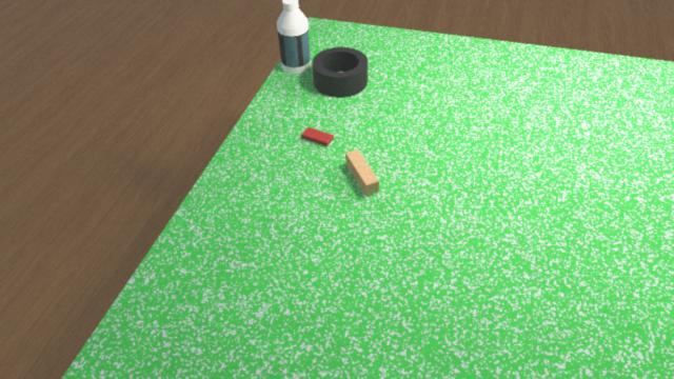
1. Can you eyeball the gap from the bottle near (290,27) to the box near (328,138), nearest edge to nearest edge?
194 millimetres
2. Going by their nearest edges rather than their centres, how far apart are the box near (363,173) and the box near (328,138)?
56 millimetres
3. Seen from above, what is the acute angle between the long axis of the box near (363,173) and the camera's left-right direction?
68°
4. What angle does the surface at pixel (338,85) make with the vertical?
0°
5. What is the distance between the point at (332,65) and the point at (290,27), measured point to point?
119 millimetres
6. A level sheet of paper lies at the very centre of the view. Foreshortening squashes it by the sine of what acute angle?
45°
